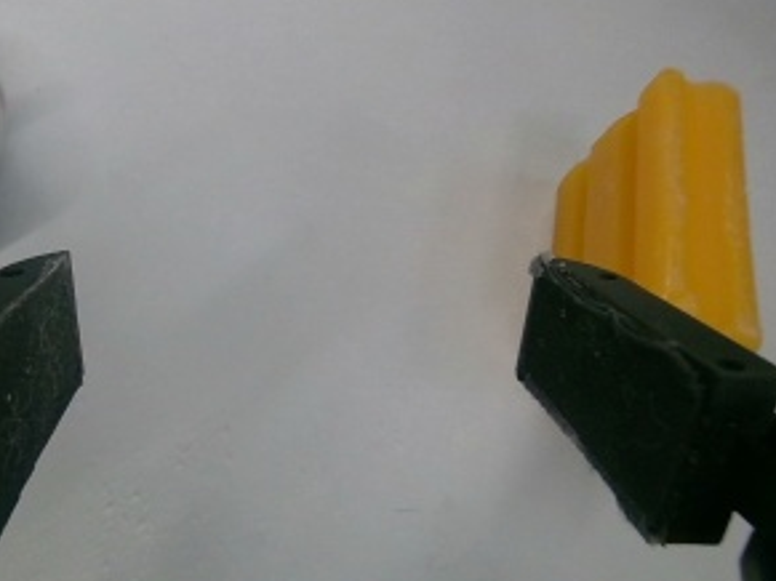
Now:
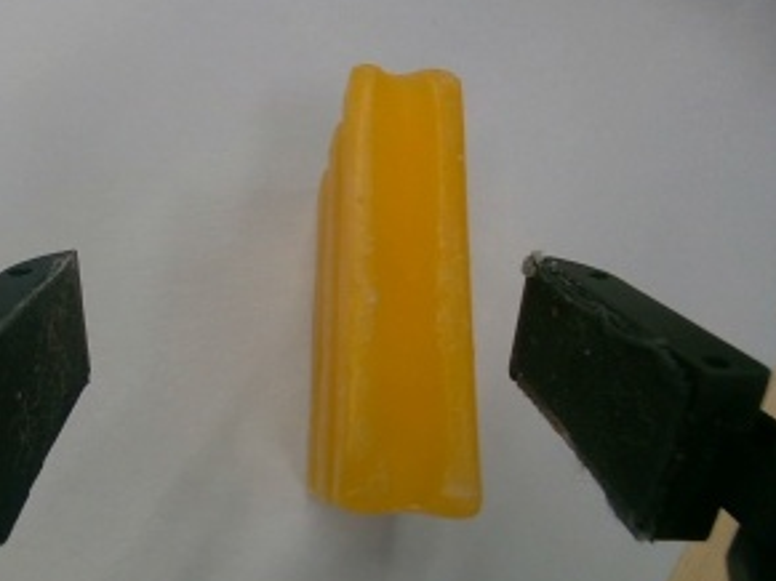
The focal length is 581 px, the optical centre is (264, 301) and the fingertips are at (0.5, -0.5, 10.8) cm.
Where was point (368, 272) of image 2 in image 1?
[679, 183]
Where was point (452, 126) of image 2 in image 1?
[735, 119]
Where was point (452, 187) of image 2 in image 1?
[736, 153]
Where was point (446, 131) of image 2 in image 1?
[731, 121]
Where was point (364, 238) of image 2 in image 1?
[676, 165]
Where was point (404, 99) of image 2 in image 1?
[700, 96]
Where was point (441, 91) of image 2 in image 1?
[727, 96]
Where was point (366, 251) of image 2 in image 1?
[678, 172]
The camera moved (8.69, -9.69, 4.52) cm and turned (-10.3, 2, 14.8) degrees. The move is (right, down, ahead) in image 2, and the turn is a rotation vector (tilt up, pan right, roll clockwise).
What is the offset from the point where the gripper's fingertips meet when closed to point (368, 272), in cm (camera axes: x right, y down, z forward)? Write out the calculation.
Same point in image 1: (679, 183)
Lens distortion: small
Without the rotation = (679, 183) rotated by (10.3, -2, -14.8) degrees = (618, -33)
Parallax in y = -33 - 272 = -305 px
Pixels from centre = -33 - 301 = -334 px
Depth = (focal length * move down - pixels from centre * move ahead) / parallax = (581 * (-9.69) - (-334) * 4.52) / (-305) = (-5629.89 - (-1509.68)) / (-305) = -4120.21 / (-305) = 13.5 cm
Right of the camera = (x - centre x) * depth / focal length = (368 - 264) * 13.5 / 581 = 2.4 cm
Down from the camera = (y - centre y) * depth / focal length = (272 - 301) * 13.5 / 581 = -0.7 cm
Offset = (right, down, depth) - fingertips = (2.4, -0.7, 13.5) - (0.5, -0.5, 10.8) = (1.9, -0.2, 2.7) cm
If I closed now, would that point be between the fingertips? no
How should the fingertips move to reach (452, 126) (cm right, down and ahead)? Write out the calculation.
Same point in image 1: (735, 119)
Lens distortion: small
Without the rotation = (735, 119) rotated by (10.3, -2, -14.8) degrees = (666, -120)
Parallax in y = -120 - 126 = -246 px
Pixels from centre = -120 - 301 = -421 px
Depth = (focal length * move down - pixels from centre * move ahead) / parallax = (581 * (-9.69) - (-421) * 4.52) / (-246) = (-5629.89 - (-1902.92)) / (-246) = -3726.97 / (-246) = 15.2 cm
Right of the camera = (x - centre x) * depth / focal length = (452 - 264) * 15.2 / 581 = 4.9 cm
Down from the camera = (y - centre y) * depth / focal length = (126 - 301) * 15.2 / 581 = -4.6 cm
Offset = (right, down, depth) - fingertips = (4.9, -4.6, 15.2) - (0.5, -0.5, 10.8) = (4.4, -4.1, 4.4) cm
If I closed now, would that point be between the fingertips? no
